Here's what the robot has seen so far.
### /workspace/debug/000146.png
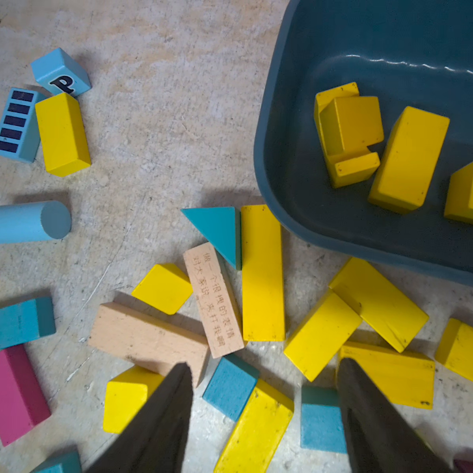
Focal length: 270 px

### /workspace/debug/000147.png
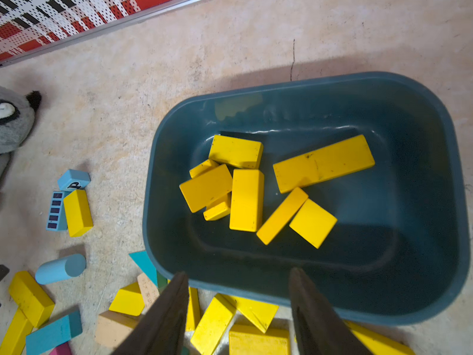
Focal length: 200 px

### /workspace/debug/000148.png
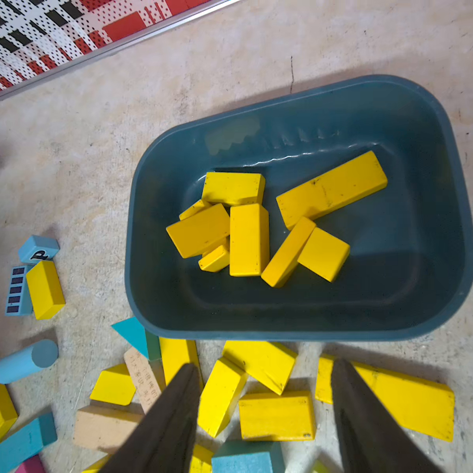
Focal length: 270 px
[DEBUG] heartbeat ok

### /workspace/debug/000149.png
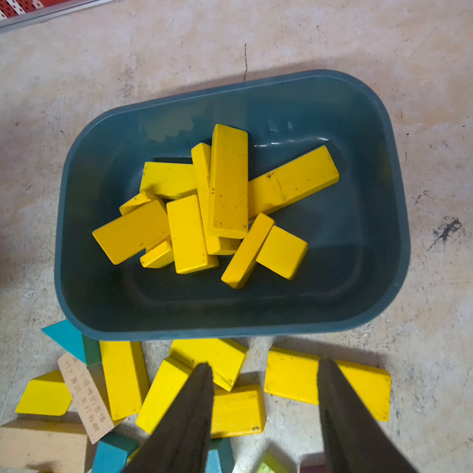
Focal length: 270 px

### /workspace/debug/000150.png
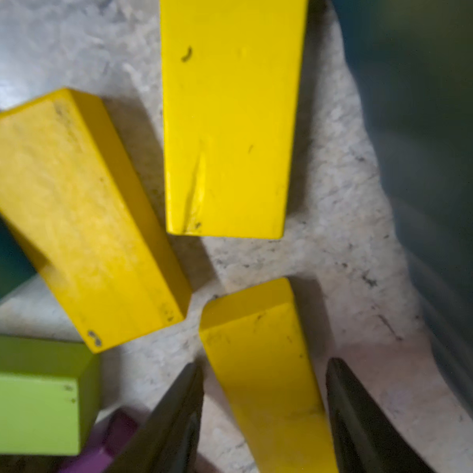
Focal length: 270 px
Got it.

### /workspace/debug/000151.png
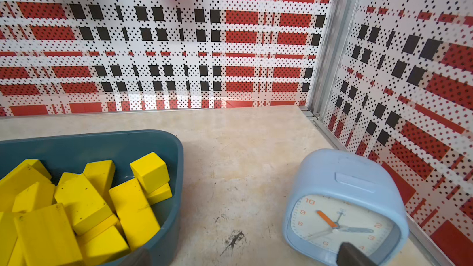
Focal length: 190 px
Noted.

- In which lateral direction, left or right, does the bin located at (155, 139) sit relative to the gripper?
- Left for the bin located at (155, 139).
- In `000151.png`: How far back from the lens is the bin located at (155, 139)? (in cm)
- Roughly 24.3 centimeters from the viewpoint.
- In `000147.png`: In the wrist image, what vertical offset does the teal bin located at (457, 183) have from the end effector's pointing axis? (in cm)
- Target offset 2.7 centimeters up.
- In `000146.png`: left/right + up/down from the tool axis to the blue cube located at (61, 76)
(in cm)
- Translate 16.8 centimeters to the left and 9.8 centimeters up.
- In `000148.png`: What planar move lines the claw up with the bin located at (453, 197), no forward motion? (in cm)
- That's 11.4 centimeters to the right and 3.5 centimeters up.
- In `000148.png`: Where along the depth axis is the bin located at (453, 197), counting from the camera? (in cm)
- Depth: 15.9 centimeters.
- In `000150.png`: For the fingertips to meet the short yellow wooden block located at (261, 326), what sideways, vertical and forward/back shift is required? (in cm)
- I'd say 0.0 centimeters to the left, 3.1 centimeters up and 0.5 centimeters back.
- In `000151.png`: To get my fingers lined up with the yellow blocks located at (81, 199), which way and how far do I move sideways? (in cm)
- I'd say 16.1 centimeters to the left.
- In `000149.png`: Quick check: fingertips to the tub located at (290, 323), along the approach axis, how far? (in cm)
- Estimated 5.8 centimeters.
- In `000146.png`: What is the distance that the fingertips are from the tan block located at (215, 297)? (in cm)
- 10.2 centimeters.
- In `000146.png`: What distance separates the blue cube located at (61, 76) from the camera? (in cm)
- 21.8 centimeters.
